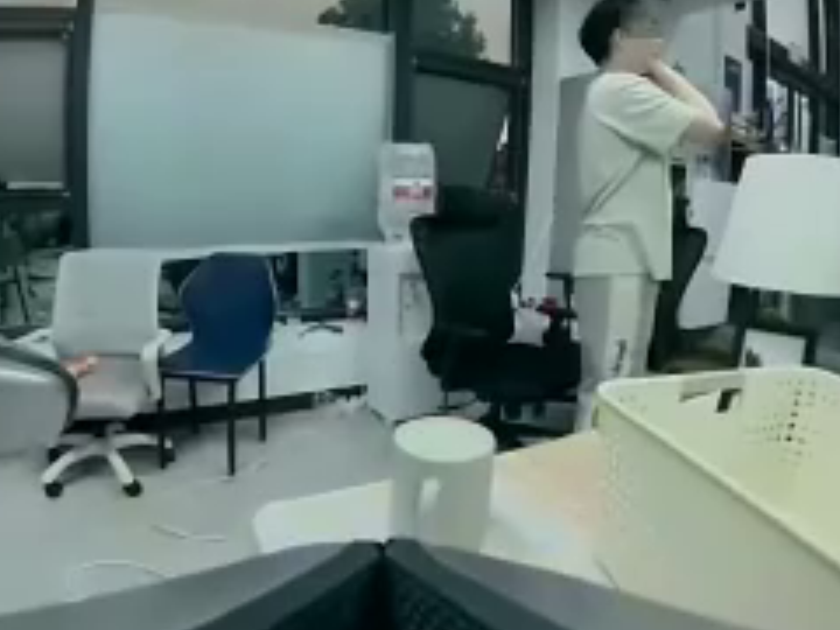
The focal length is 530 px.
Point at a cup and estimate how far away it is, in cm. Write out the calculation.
Pixel: (446, 460)
Endpoints: (395, 481), (493, 486)
Span in pixels = √((493 - 395)² + (486 - 481)²) = 98 px
Actual span ≈ 7.5 cm
Depth = focal length · actual span / span in pixels = 530 · 7.5 / 98 = 40.6 cm
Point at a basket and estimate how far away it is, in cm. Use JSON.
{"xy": [820, 509], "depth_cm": 38.8}
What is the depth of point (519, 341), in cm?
246.7
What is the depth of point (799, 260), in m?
0.545
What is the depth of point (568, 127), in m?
3.018
